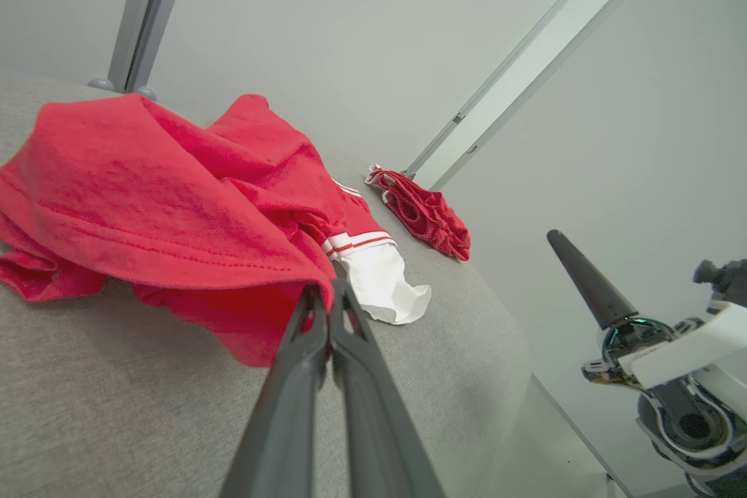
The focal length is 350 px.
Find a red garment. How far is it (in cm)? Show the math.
Position in the image: (423, 211)
Edge pixels: (405, 225), (441, 193)
Size in the image = √((441 - 405)² + (225 - 193)²) = 48 px
Physical size ≈ 6.4 cm
Depth = focal length · physical size / size in the image = 350 · 6.4 / 48 = 46.7 cm
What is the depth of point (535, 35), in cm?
100.5
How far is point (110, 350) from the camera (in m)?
0.16
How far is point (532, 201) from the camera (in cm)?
106.4
